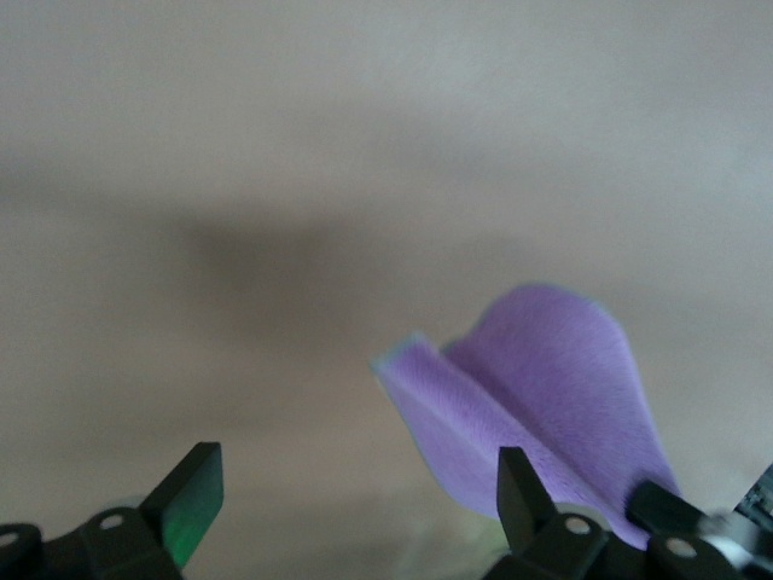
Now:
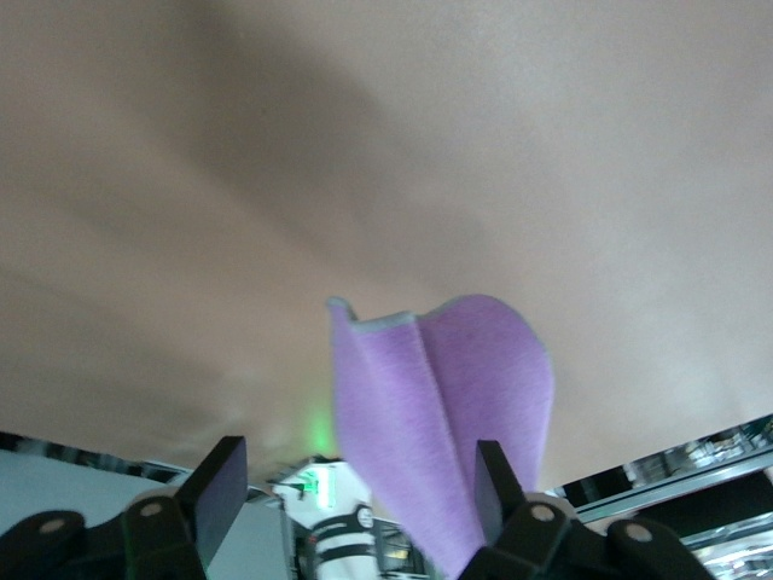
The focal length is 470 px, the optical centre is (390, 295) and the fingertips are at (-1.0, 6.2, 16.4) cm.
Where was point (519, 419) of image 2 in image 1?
[592, 370]
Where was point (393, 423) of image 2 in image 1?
[465, 434]
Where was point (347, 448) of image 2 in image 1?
[448, 480]
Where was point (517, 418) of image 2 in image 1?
[589, 370]
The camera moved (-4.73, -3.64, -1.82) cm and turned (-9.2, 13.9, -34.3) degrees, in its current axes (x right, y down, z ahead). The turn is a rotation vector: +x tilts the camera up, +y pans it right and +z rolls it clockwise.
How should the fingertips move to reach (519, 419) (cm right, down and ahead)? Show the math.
In image 1: (592, 370)
Lens distortion: small
With the camera's turn undone = (592, 370) rotated by (9.2, -13.9, 34.3) degrees = (422, 356)
Disparity in x = 422 - 519 = -97 px
Pixels from centre = 422 - 390 = 32 px
Depth = (focal length * move right - pixels from centre * move ahead) / disparity = (470 * (-4.73) - 32 * (-1.82)) / (-97) = (-2223.1 - (-58.24)) / (-97) = -2164.86 / (-97) = 22.3 cm
Right of the camera = (x - centre x) * depth / focal length = (519 - 390) * 22.3 / 470 = 6.1 cm
Down from the camera = (y - centre y) * depth / focal length = (419 - 295) * 22.3 / 470 = 5.9 cm
From the fingertips = (right, down, depth) - fingertips = (6.1, 5.9, 22.3) - (-1.0, 6.2, 16.4) = (7.1, -0.3, 5.9) cm
Would closing now pinch that exact spot? no
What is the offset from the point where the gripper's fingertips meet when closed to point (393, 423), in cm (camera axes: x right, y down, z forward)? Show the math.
In image 1: (465, 434)
Lens distortion: small
With the camera's turn undone = (465, 434) rotated by (9.2, -13.9, 34.3) degrees = (289, 344)
Disparity in x = 289 - 393 = -104 px
Pixels from centre = 289 - 390 = -101 px
Depth = (focal length * move right - pixels from centre * move ahead) / disparity = (470 * (-4.73) - (-101) * (-1.82)) / (-104) = (-2223.1 - 183.82) / (-104) = -2406.92 / (-104) = 23.1 cm
Right of the camera = (x - centre x) * depth / focal length = (393 - 390) * 23.1 / 470 = 0.1 cm
Down from the camera = (y - centre y) * depth / focal length = (423 - 295) * 23.1 / 470 = 6.3 cm
From the fingertips = (right, down, depth) - fingertips = (0.1, 6.3, 23.1) - (-1.0, 6.2, 16.4) = (1.1, 0.1, 6.7) cm
Would closing now pinch that exact spot? no
